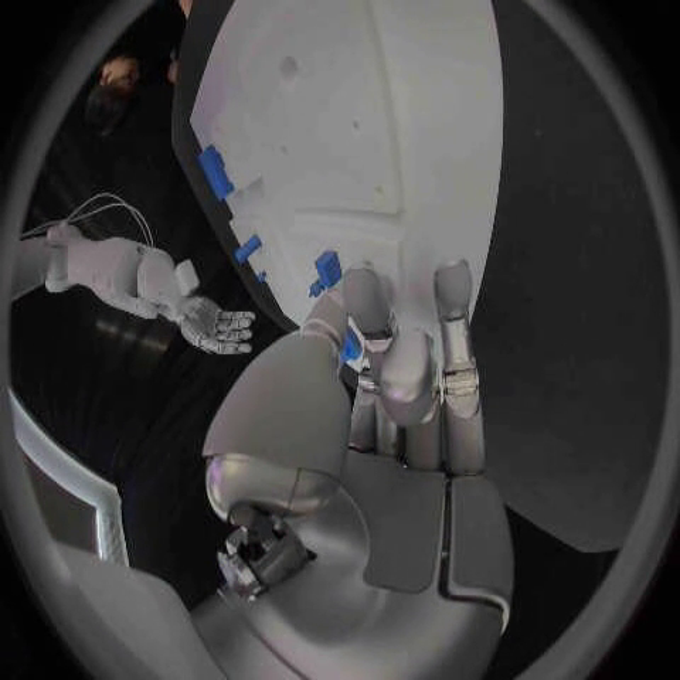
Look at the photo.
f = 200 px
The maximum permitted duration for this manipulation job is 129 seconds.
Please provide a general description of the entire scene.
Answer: A grey robotic hand with several fingers reaches over a large pale board on which small blue objects are scattered. Another robotic hand, lighter in colour, is visible on the left against a dark background.
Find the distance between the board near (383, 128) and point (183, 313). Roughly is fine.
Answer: about 44 cm
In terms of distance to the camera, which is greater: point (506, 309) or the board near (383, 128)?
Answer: point (506, 309)
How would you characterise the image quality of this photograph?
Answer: The image is somewhat soft and grainy, with a dark circular vignette around its edges.
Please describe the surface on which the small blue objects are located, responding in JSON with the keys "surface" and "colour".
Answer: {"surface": "large board", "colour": "pale grey-white"}
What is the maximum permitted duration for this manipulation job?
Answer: The maximum permitted duration is 129 seconds.
